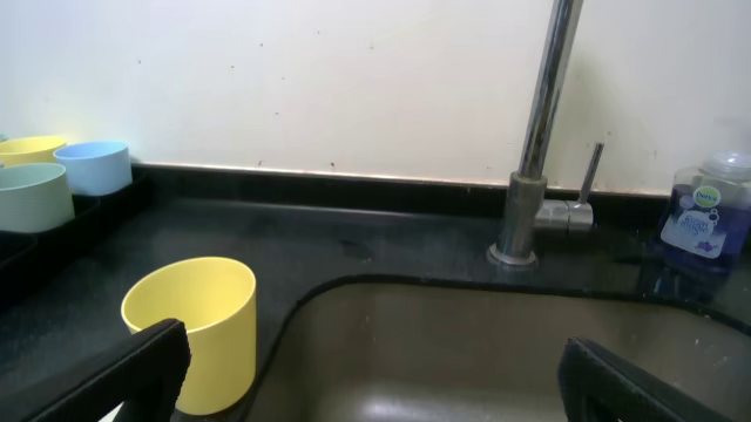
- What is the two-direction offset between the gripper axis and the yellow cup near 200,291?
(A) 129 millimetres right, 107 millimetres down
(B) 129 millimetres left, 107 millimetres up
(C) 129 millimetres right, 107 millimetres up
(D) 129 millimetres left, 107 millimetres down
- (D) 129 millimetres left, 107 millimetres down
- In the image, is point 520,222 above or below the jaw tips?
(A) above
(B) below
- (A) above
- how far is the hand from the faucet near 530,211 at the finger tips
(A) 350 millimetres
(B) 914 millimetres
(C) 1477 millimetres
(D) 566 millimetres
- (A) 350 millimetres
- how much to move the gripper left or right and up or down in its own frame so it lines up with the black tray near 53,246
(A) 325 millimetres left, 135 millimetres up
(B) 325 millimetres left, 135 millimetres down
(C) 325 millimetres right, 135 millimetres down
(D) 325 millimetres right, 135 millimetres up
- (B) 325 millimetres left, 135 millimetres down
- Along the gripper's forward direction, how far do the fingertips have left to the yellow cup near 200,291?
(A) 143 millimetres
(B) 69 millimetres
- (A) 143 millimetres
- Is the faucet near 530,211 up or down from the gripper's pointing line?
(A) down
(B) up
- (A) down
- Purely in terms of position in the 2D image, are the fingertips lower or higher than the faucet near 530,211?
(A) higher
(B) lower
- (B) lower
